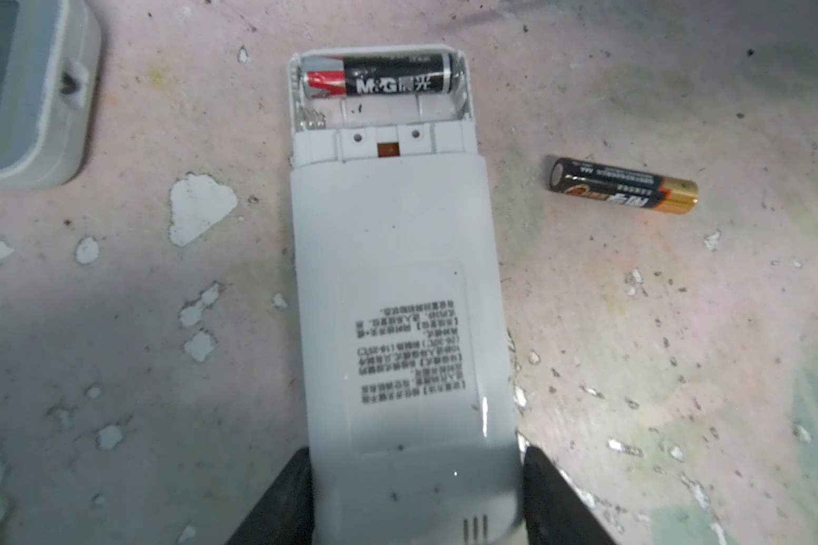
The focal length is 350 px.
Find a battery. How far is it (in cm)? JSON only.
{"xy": [631, 188], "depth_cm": 10.1}
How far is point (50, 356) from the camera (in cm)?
9.1
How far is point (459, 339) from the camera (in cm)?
8.2
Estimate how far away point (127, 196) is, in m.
0.097
